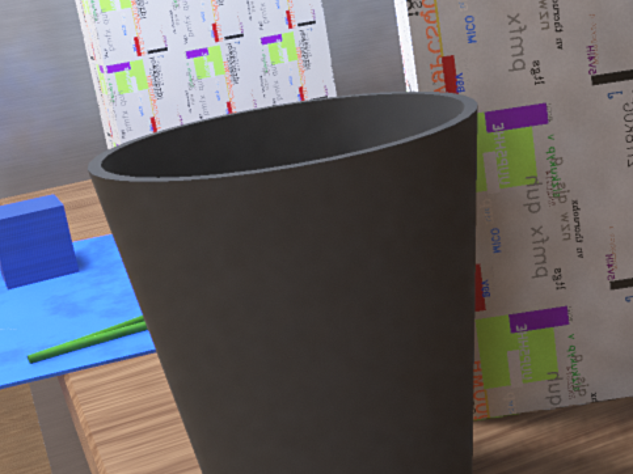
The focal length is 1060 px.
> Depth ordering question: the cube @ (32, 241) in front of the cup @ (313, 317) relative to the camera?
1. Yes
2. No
2. No
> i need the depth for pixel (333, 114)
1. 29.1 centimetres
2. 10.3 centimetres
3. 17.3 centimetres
1. 29.1 centimetres
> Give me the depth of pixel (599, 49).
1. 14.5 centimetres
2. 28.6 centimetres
2. 28.6 centimetres
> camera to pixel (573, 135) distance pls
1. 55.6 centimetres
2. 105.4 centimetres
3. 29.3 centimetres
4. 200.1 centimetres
3. 29.3 centimetres
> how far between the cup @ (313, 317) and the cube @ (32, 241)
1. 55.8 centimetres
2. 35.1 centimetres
2. 35.1 centimetres
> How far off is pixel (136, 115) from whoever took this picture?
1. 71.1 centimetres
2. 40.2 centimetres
1. 71.1 centimetres
